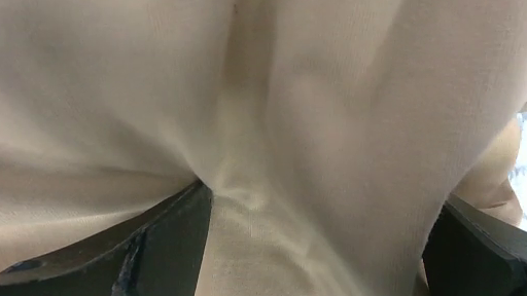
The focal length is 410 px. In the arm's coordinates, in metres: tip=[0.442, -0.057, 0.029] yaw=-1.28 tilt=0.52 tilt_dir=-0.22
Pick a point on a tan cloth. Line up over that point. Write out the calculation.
Tan cloth: pixel (320, 53)
Spot straight below the gripper: (311, 190)
Error right in the picture ~ 0.001 m
Error up in the picture ~ 0.052 m
Picture right, in the arm's axes = (cos(yaw), sin(yaw)) = (cos(-1.28), sin(-1.28)) = (0.287, -0.958)
Picture up, in the arm's axes = (-sin(yaw), cos(yaw)) = (0.958, 0.287)
Move = error right * picture right + error up * picture up = 0.001 * (0.287, -0.958) + 0.052 * (0.958, 0.287) = (0.050, 0.014) m
Goal = tip + move = (0.442, -0.057) + (0.050, 0.014) = (0.492, -0.043) m
Length of the move = sqrt(0.050**2 + 0.014**2) = 0.052 m
Lined up already (within 0.02 m)? 0.052 >= 0.02, so no
